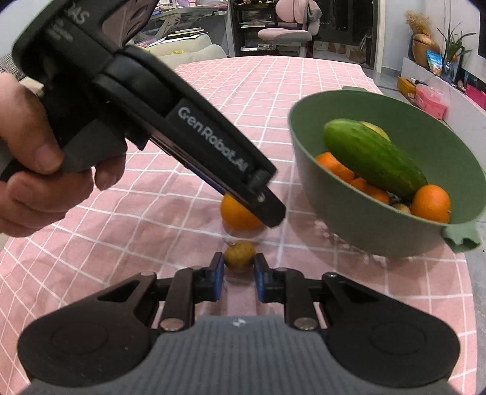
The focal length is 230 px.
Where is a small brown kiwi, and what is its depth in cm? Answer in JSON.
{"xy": [239, 254], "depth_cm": 14.1}
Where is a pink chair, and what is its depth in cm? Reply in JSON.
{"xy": [289, 30], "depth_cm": 144.3}
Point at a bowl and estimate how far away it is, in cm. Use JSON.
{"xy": [358, 231], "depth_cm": 13.8}
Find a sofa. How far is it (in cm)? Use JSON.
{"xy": [188, 49], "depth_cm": 106.1}
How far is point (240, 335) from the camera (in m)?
0.051
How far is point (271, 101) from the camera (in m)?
0.392
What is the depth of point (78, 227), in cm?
22.4
